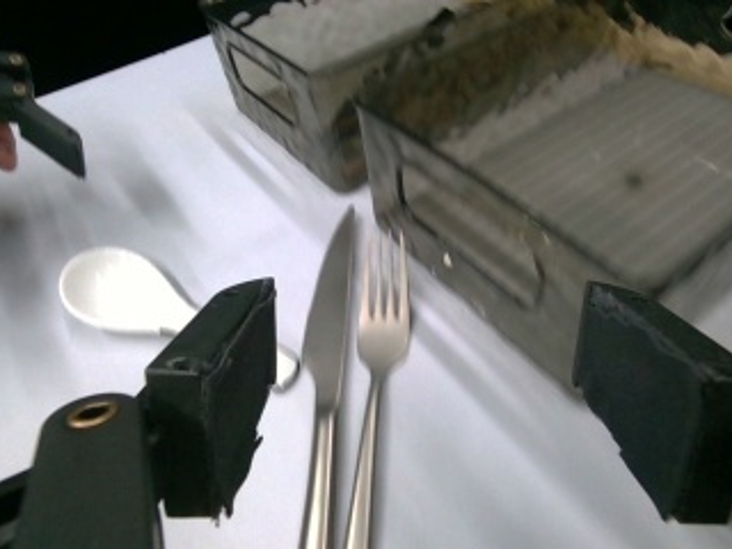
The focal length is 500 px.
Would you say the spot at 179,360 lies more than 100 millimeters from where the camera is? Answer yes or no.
No
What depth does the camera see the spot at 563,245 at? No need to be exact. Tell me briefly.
About 153 millimeters.
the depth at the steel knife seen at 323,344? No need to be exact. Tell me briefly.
226 millimeters, roughly.
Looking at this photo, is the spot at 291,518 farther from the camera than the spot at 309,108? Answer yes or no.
No
